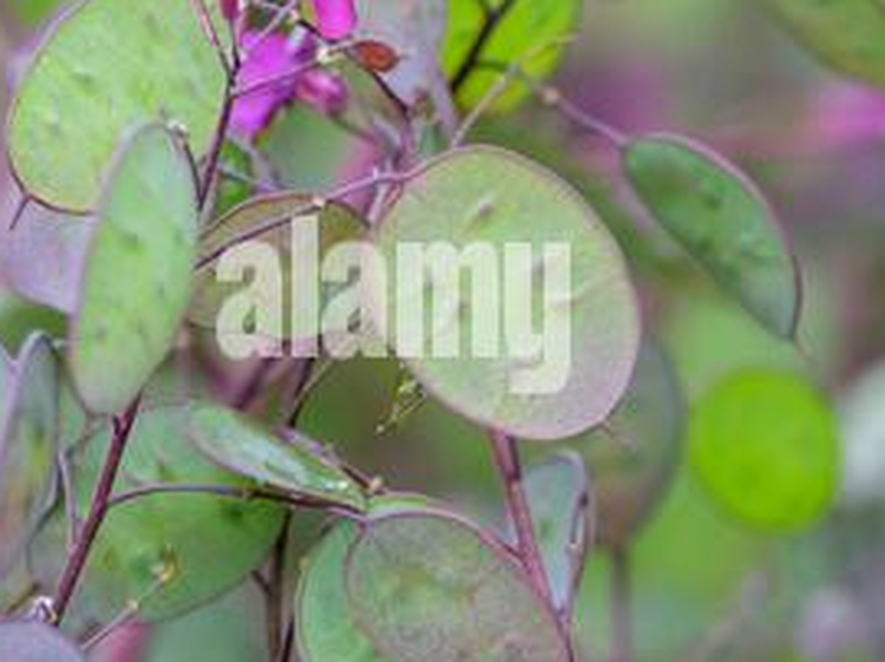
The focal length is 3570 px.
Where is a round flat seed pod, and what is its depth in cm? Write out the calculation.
Position in the image: (506, 296)
Edge pixels: (417, 172), (601, 421)
Size in the image = √((601 − 417)² + (421 − 172)²) = 310 px
True size ≈ 4.0 cm
Depth = focal length × true size ÷ size in the image = 3570 × 4.0 ÷ 310 = 46.1 cm
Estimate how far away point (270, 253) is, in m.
0.48
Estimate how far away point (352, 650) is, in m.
0.48
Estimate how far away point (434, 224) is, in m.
0.46
